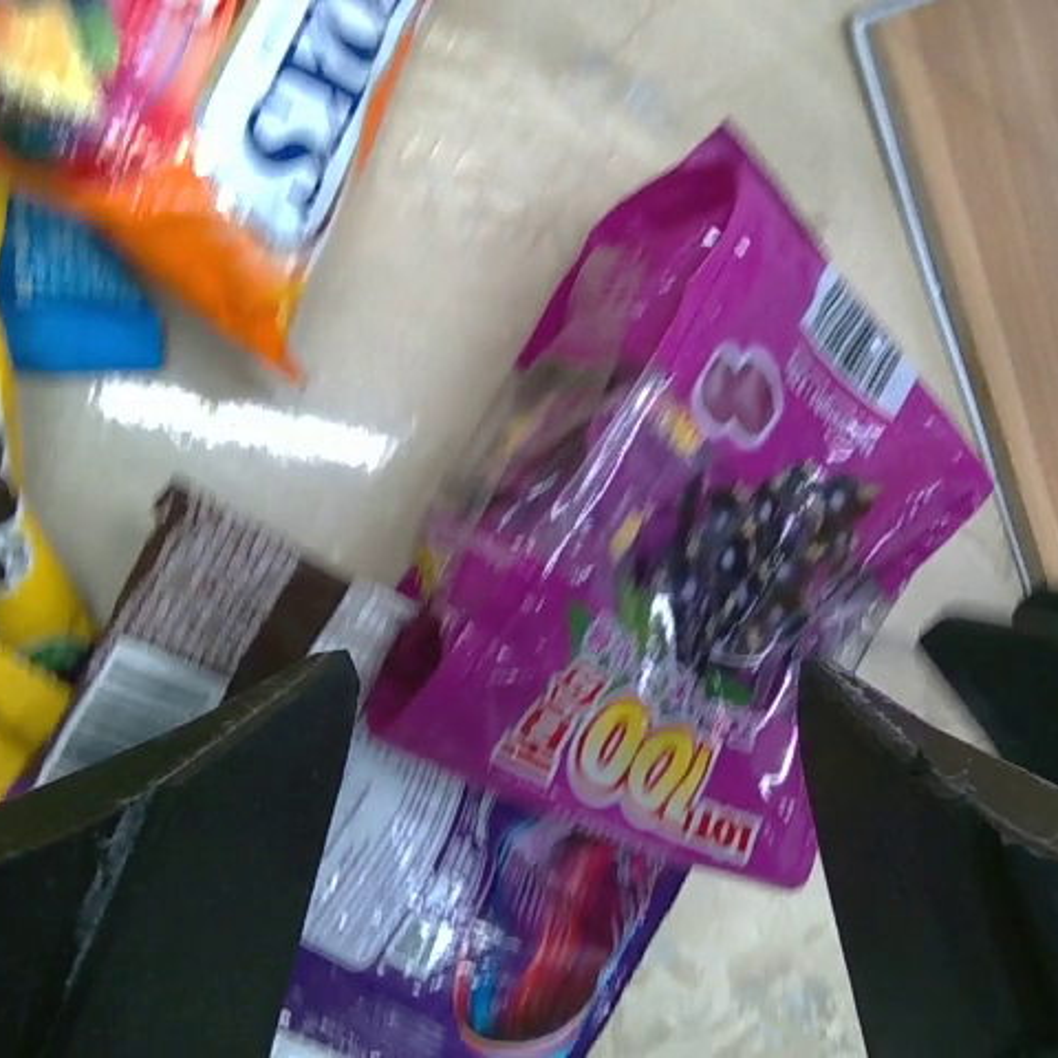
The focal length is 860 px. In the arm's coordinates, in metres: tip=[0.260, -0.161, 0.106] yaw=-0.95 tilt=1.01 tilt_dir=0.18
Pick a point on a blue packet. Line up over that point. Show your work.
Blue packet: at (73, 309)
Where the gripper would land: (473, 656)
Gap right in the image ≈ -0.071 m
Gap up in the image ≈ 0.071 m
Image right, in the arm's axes = (cos(yaw), sin(yaw)) = (cos(-0.95), sin(-0.95)) = (0.582, -0.813)
Image up, in the arm's axes = (-sin(yaw), cos(yaw)) = (0.813, 0.582)
Move = gap right * image right + gap up * image up = -0.071 * (0.582, -0.813) + 0.071 * (0.813, 0.582) = (0.016, 0.099) m
New position = tip + move = (0.260, -0.161) + (0.016, 0.099) = (0.276, -0.062) m
Length of the move = sqrt(0.016^2 + 0.099^2) = 0.100 m
Lined up before the move (within 0.02 m)? 0.100 >= 0.02, so no
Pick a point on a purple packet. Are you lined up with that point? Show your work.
Purple packet: at (477, 926)
Where the gripper would land: (473, 656)
Gap right in the image ≈ 0.014 m
Gap up in the image ≈ -0.069 m
Image right, in the arm's axes = (cos(yaw), sin(yaw)) = (cos(-0.95), sin(-0.95)) = (0.582, -0.813)
Image up, in the arm's axes = (-sin(yaw), cos(yaw)) = (0.813, 0.582)
Move = gap right * image right + gap up * image up = 0.014 * (0.582, -0.813) + (-0.069) * (0.813, 0.582) = (-0.048, -0.052) m
New position = tip + move = (0.260, -0.161) + (-0.048, -0.052) = (0.212, -0.213) m
Length of the move = sqrt((-0.048)^2 + (-0.052)^2) = 0.071 m
Lined up (within 0.02 m)? 0.071 >= 0.02, so no
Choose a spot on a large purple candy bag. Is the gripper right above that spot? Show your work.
Large purple candy bag: at (717, 472)
Where the gripper would land: (473, 656)
Gap right in the image ≈ 0.063 m
Gap up in the image ≈ 0.042 m
Image right, in the arm's axes = (cos(yaw), sin(yaw)) = (cos(-0.95), sin(-0.95)) = (0.582, -0.813)
Image up, in the arm's axes = (-sin(yaw), cos(yaw)) = (0.813, 0.582)
Move = gap right * image right + gap up * image up = 0.063 * (0.582, -0.813) + 0.042 * (0.813, 0.582) = (0.071, -0.027) m
New position = tip + move = (0.260, -0.161) + (0.071, -0.027) = (0.331, -0.188) m
Length of the move = sqrt(0.071^2 + (-0.027)^2) = 0.076 m
Lined up (within 0.02 m)? 0.076 >= 0.02, so no
